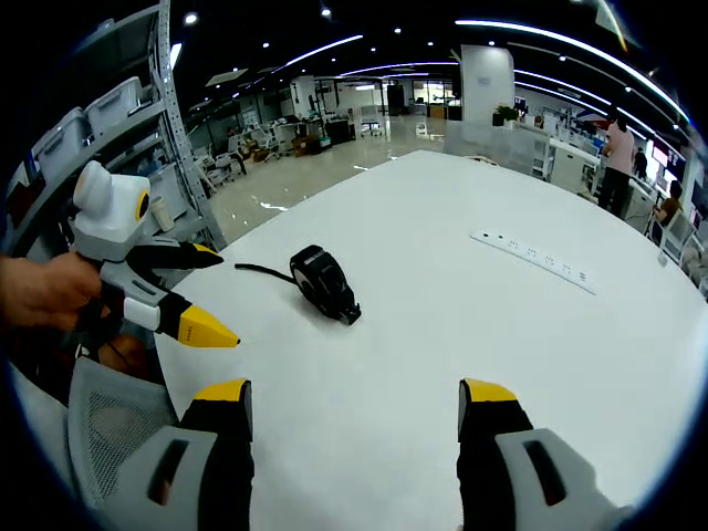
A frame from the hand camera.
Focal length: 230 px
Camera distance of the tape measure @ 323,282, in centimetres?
28.5 centimetres
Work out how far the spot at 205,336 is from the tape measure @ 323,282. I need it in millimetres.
162 millimetres
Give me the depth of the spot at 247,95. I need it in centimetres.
422.1 centimetres
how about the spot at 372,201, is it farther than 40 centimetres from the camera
yes
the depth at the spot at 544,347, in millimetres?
229 millimetres
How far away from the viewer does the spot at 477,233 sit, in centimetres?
42.6 centimetres
